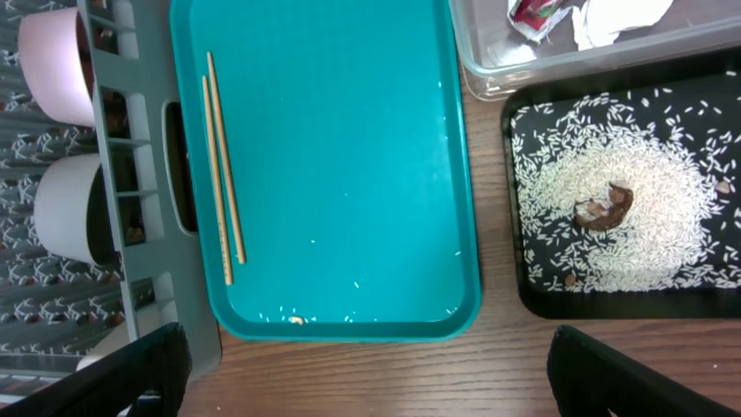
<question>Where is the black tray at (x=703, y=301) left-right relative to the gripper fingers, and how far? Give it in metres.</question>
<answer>Right 0.264 metres.</answer>
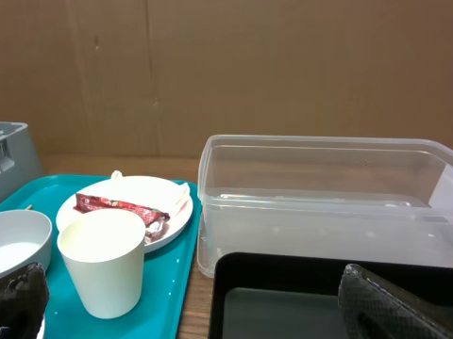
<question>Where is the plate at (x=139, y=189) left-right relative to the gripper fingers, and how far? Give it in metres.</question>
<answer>Left 0.086 metres.</answer>
